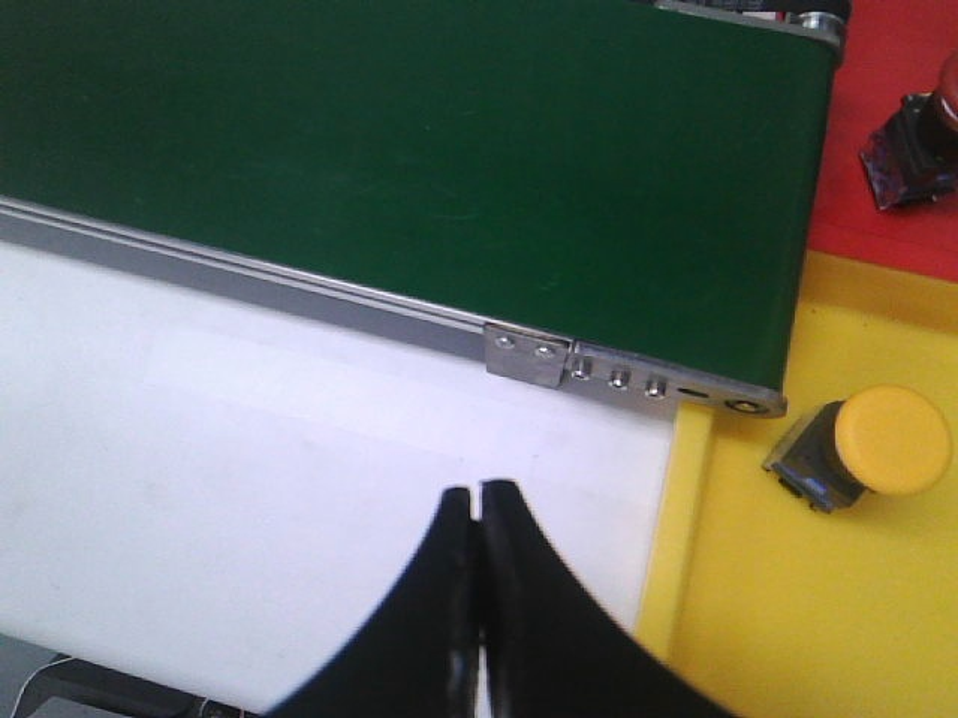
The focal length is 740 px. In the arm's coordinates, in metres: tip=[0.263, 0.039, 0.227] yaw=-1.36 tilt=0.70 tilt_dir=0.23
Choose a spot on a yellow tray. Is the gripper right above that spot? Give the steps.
Yellow tray: at (789, 609)
Going straight down, the gripper lands at: (500, 582)
Offset right in the picture ≈ 0.119 m
Offset up in the picture ≈ -0.012 m
Picture right, in the arm's axes = (cos(yaw), sin(yaw)) = (cos(-1.36), sin(-1.36)) = (0.209, -0.978)
Picture up, in the arm's axes = (-sin(yaw), cos(yaw)) = (0.978, 0.209)
Move = offset right × picture right + offset up × picture up = 0.119 × (0.209, -0.978) + (-0.012) × (0.978, 0.209) = (0.013, -0.119) m
Target = tip + move = (0.263, 0.039) + (0.013, -0.119) = (0.276, -0.080) m
Distance to move = √(0.013² + (-0.119)²) = 0.120 m
Lined up (within 0.02 m)? 0.120 ≥ 0.02, so no
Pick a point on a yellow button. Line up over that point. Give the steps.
Yellow button: at (892, 440)
Going straight down, the gripper lands at: (500, 582)
Offset right in the picture ≈ 0.135 m
Offset up in the picture ≈ 0.042 m
Picture right, in the arm's axes = (cos(yaw), sin(yaw)) = (cos(-1.36), sin(-1.36)) = (0.209, -0.978)
Picture up, in the arm's axes = (-sin(yaw), cos(yaw)) = (0.978, 0.209)
Move = offset right × picture right + offset up × picture up = 0.135 × (0.209, -0.978) + 0.042 × (0.978, 0.209) = (0.069, -0.123) m
Target = tip + move = (0.263, 0.039) + (0.069, -0.123) = (0.332, -0.084) m
Distance to move = √(0.069² + (-0.123)²) = 0.141 m
Lined up before moving (within 0.02 m)? 0.141 ≥ 0.02, so no
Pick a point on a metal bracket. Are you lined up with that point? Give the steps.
Metal bracket: at (524, 355)
Going straight down, the gripper lands at: (500, 582)
Offset right in the picture ≈ 0.012 m
Offset up in the picture ≈ 0.084 m
Picture right, in the arm's axes = (cos(yaw), sin(yaw)) = (cos(-1.36), sin(-1.36)) = (0.209, -0.978)
Picture up, in the arm's axes = (-sin(yaw), cos(yaw)) = (0.978, 0.209)
Move = offset right × picture right + offset up × picture up = 0.012 × (0.209, -0.978) + 0.084 × (0.978, 0.209) = (0.085, 0.006) m
Target = tip + move = (0.263, 0.039) + (0.085, 0.006) = (0.348, 0.045) m
Distance to move = √(0.085² + 0.006²) = 0.085 m
Lined up (within 0.02 m)? 0.085 ≥ 0.02, so no
